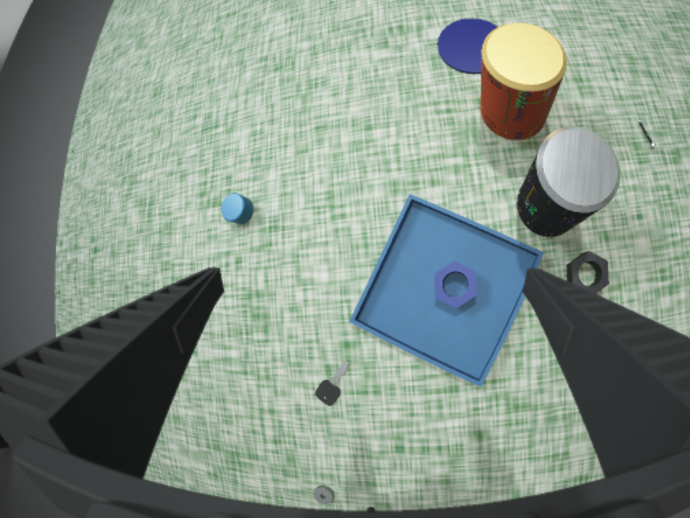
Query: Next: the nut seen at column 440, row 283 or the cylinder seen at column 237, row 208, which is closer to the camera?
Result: That would be the nut.
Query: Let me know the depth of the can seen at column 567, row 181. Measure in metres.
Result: I'd say 0.220 metres.
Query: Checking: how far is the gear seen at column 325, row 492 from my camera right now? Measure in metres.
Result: Approximately 0.369 metres.
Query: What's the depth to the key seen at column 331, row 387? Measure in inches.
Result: It's about 15.1 inches away.
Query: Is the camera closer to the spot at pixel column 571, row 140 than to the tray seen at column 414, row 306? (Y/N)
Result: Y
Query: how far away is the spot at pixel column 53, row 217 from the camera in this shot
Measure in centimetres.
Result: Roughly 165.8 centimetres.
